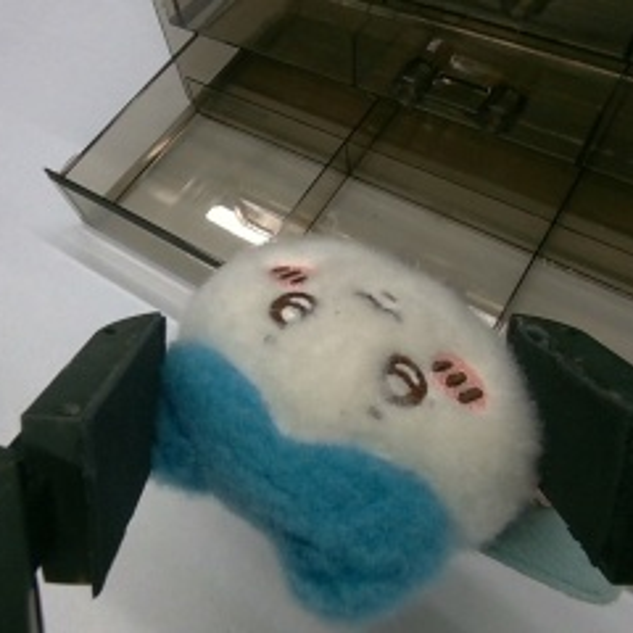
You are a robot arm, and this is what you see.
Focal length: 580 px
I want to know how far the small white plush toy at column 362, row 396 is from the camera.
7 centimeters

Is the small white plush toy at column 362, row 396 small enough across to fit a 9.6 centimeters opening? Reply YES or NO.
YES

